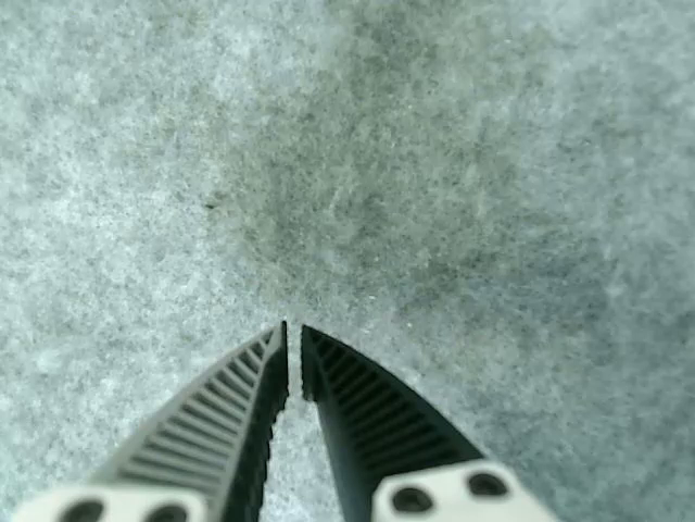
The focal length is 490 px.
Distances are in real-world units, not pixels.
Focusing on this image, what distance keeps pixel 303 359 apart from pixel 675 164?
0.10 metres

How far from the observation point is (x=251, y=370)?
0.10 m

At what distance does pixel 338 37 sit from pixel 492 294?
72 millimetres

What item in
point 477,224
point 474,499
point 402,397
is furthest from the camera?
point 477,224

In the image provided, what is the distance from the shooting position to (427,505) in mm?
70

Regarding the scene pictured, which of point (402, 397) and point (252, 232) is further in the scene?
point (252, 232)

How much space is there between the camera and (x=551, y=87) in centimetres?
11.2

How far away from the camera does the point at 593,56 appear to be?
0.11 meters

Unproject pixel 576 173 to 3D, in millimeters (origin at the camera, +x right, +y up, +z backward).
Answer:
(55, 19, -114)

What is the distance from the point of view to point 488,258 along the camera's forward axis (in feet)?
0.40

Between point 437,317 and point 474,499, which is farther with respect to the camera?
point 437,317

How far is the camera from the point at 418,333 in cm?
12.7

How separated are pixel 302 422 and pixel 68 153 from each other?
0.10 m

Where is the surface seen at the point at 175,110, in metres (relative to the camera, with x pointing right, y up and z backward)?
(-0.041, 0.037, -0.126)

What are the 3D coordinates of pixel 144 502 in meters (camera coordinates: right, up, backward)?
(-0.026, -0.034, -0.068)

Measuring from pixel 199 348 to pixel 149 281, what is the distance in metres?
0.02

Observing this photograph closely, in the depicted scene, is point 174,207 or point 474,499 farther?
point 174,207

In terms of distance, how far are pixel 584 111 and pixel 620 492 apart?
3.73 inches

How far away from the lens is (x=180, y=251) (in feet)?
0.44

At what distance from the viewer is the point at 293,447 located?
0.451 feet

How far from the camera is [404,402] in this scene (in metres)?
0.10

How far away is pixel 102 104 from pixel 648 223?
137 mm

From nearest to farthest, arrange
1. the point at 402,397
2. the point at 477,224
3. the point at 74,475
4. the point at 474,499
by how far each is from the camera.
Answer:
the point at 474,499
the point at 402,397
the point at 477,224
the point at 74,475
